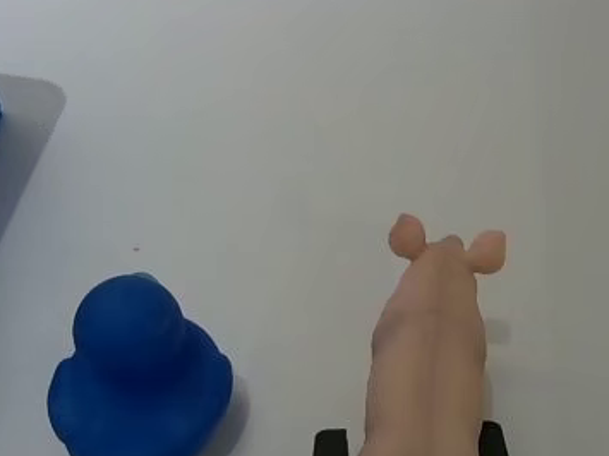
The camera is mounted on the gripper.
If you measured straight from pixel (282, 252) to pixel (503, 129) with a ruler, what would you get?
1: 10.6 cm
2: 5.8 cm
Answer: 1
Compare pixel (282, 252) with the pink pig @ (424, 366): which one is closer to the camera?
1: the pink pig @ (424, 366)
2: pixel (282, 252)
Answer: 1
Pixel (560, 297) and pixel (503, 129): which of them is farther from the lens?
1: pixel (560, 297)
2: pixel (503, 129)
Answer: 2
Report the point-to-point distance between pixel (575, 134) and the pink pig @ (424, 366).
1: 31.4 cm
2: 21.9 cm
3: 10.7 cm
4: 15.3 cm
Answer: 4
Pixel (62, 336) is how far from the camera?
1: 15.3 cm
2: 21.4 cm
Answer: 2
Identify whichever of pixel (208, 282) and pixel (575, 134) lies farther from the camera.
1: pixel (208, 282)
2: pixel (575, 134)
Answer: 2
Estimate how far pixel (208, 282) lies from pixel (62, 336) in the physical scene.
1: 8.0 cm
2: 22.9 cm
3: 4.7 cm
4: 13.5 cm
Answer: 3
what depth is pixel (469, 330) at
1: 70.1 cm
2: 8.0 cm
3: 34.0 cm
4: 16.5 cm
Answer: 4
